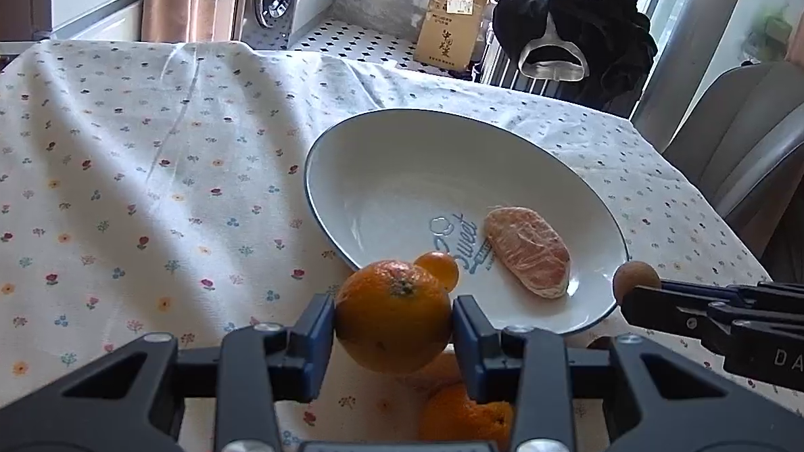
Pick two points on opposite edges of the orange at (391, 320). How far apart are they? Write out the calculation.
Actual span ~ 3.4 cm
Opposite edges: (384, 374), (400, 261)
Apparent span = sqrt((400 - 384)**2 + (374 - 261)**2) = 114 px
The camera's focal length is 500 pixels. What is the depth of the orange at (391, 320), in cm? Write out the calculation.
Distance = focal length * actual span / apparent span = 500 * 3.4 / 114 = 14.9 cm
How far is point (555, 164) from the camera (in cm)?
36.5
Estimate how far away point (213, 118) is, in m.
0.367
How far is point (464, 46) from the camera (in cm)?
248.5
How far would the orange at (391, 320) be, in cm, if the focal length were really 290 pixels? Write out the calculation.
Distance = focal length * actual span / apparent span = 290 * 3.4 / 114 = 8.6 cm
